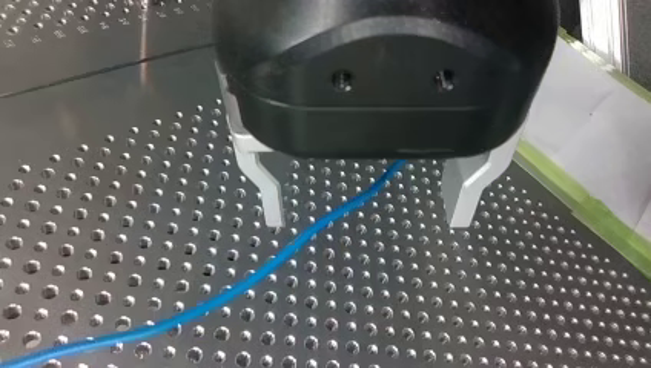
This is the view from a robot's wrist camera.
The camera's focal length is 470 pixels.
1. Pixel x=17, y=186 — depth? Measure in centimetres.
30.6 centimetres.
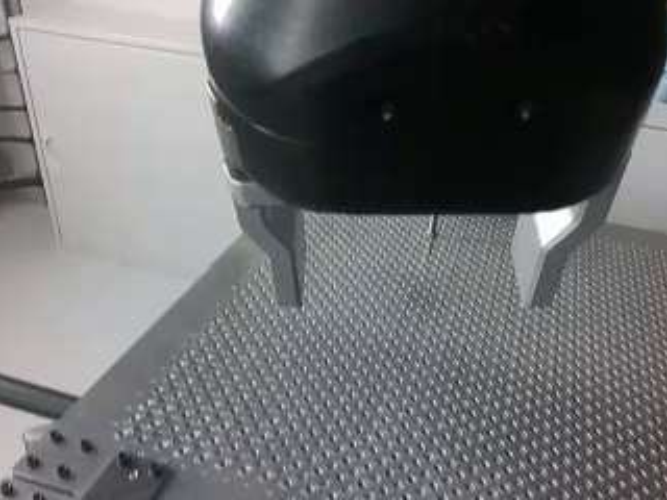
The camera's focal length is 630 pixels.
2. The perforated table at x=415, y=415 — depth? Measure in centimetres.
61.5 centimetres.
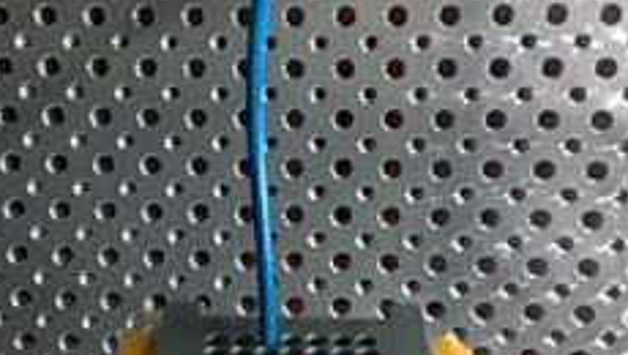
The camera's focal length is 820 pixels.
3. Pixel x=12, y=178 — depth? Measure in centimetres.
34.6 centimetres.
